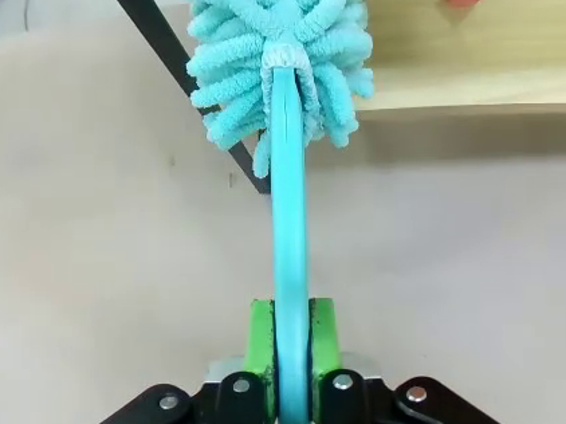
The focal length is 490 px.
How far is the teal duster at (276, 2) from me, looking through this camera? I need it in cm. 12.2 cm
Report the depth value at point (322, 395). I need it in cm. 10.4 cm
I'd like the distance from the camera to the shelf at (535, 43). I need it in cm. 24.1 cm
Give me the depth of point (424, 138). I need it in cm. 40.3 cm
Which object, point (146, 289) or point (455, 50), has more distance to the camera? point (146, 289)
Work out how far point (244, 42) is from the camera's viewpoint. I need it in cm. 12.5 cm
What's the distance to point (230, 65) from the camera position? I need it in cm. 13.0 cm
